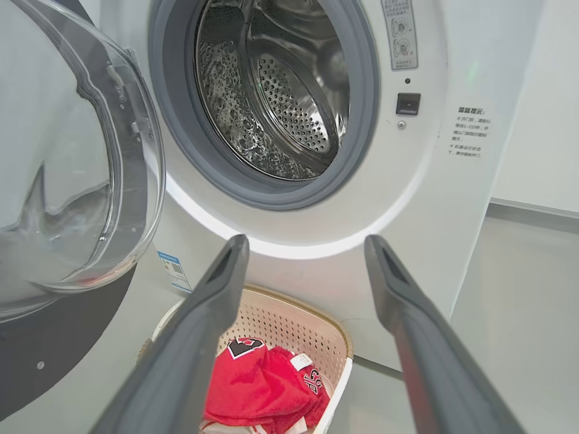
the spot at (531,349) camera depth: 50.5 centimetres.
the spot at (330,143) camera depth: 74.1 centimetres.
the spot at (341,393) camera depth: 33.3 centimetres.
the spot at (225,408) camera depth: 36.0 centimetres.
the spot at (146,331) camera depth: 60.2 centimetres.
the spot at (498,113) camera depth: 24.7 centimetres.
